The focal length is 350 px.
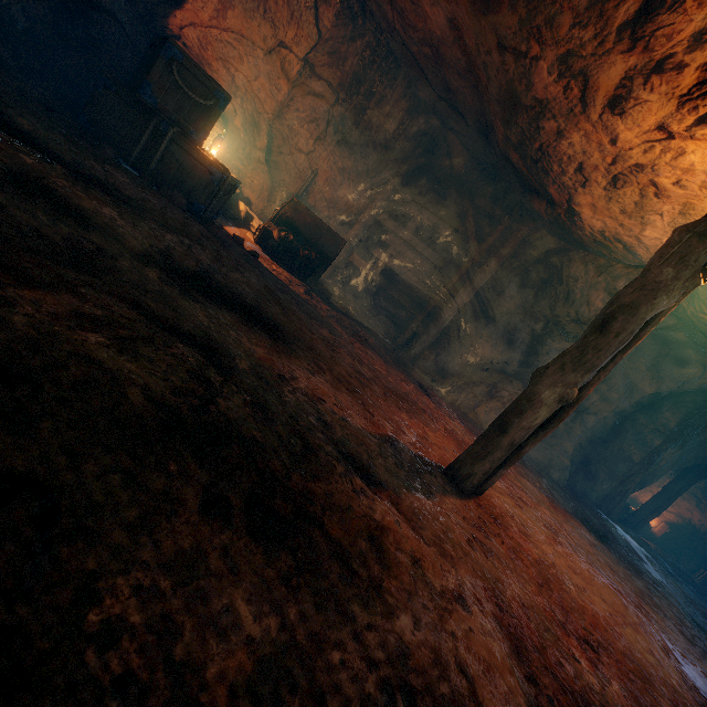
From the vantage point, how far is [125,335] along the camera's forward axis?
1.57 m

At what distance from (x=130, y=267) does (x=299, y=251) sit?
15.5 feet

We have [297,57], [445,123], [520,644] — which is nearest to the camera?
[520,644]

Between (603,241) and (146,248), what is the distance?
303 inches

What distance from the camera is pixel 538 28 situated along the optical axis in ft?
13.5

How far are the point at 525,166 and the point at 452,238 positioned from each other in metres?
2.77

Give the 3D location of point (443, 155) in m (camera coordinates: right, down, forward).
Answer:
(2.41, -5.30, 9.45)

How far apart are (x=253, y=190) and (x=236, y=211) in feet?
7.27

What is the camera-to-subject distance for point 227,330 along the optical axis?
2781 millimetres

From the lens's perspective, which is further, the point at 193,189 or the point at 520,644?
the point at 193,189

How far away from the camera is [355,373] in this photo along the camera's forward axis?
4418 mm

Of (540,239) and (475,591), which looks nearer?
(475,591)

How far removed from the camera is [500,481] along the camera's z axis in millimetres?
5004

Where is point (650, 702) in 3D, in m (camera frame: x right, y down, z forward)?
(2.13, 2.51, 2.54)

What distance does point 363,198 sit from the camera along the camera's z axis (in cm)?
1035

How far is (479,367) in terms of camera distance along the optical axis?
9969 millimetres

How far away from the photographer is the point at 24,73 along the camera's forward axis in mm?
5047

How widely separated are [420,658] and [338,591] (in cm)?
41

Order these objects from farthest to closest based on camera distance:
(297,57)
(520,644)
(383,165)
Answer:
(383,165), (297,57), (520,644)

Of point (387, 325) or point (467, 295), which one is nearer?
point (467, 295)

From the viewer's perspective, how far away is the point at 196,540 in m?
1.03

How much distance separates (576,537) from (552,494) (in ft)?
7.45

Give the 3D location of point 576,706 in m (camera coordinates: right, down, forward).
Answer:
(1.19, 1.89, 1.89)
